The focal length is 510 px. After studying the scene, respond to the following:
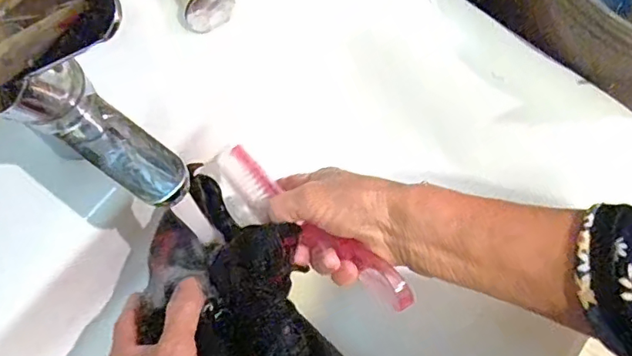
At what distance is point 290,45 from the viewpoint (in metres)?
0.407

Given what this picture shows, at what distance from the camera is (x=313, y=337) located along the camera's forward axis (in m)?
0.331

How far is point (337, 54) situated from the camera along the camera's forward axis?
0.413 metres

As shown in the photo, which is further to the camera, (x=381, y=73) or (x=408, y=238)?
(x=381, y=73)

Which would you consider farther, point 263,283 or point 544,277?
point 263,283

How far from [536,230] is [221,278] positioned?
0.194 meters

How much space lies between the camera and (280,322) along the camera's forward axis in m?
0.327

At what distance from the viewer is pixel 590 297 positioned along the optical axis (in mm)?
242

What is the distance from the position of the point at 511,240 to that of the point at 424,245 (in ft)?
0.157

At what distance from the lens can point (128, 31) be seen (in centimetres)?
36.6

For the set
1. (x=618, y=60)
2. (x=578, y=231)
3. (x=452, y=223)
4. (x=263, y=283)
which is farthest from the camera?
(x=618, y=60)

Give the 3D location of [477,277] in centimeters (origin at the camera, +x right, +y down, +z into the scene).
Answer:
(8.8, 5.5, 28.1)

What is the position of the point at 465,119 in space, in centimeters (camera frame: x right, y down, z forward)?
(11.9, -4.7, 40.9)

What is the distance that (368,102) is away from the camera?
0.422m

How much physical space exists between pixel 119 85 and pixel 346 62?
0.173 m

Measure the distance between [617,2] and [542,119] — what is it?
174 mm

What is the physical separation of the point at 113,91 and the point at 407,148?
0.752 ft

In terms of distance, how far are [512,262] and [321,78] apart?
0.218 metres

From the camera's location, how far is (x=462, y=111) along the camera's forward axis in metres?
0.408

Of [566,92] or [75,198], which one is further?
[566,92]

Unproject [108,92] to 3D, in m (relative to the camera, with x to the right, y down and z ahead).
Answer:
(-0.144, -0.059, 0.357)

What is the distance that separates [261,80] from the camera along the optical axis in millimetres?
405

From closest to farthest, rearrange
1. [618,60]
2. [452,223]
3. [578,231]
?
[578,231], [452,223], [618,60]
